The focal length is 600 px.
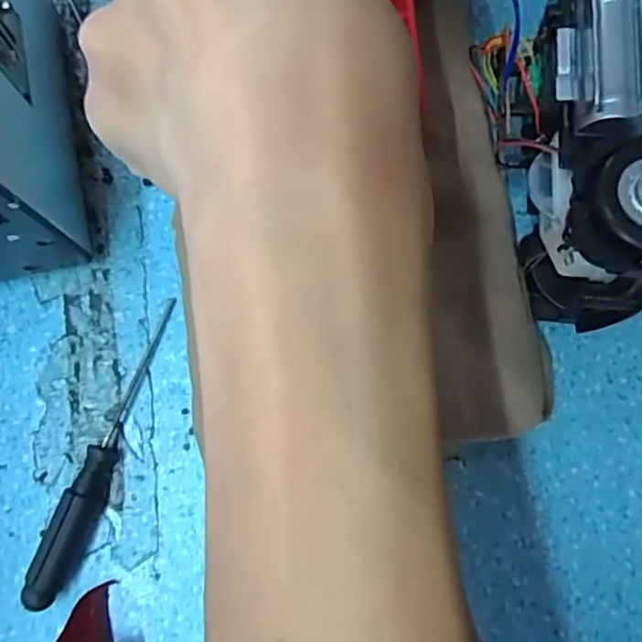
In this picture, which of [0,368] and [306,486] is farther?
[0,368]

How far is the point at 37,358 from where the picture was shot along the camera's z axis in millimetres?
243

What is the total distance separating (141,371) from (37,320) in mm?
49

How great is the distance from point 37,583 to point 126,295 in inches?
4.40

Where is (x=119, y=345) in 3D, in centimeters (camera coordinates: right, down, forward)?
(-8.2, 1.0, 24.5)

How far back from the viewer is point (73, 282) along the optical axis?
25.0 centimetres

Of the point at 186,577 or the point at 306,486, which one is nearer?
the point at 306,486

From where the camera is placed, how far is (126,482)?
9.19 inches

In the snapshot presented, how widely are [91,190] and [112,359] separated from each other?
0.243 ft

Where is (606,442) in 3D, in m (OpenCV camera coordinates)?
(0.111, 0.047, 0.233)

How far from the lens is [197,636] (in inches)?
8.76

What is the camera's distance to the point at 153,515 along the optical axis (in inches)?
9.11

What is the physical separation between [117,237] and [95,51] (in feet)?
0.398

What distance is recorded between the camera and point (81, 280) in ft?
0.820

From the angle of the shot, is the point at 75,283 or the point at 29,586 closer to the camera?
the point at 29,586

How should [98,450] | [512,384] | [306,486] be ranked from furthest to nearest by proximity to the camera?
[98,450], [512,384], [306,486]

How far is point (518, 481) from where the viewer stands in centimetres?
23.1

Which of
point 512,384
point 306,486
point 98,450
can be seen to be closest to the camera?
point 306,486

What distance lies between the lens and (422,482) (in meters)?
0.093

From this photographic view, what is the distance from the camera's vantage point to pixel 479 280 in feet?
0.708

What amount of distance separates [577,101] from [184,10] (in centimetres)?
13.6

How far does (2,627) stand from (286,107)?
0.225 meters

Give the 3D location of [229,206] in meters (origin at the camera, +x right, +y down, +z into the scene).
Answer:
(-0.016, -0.020, 0.103)
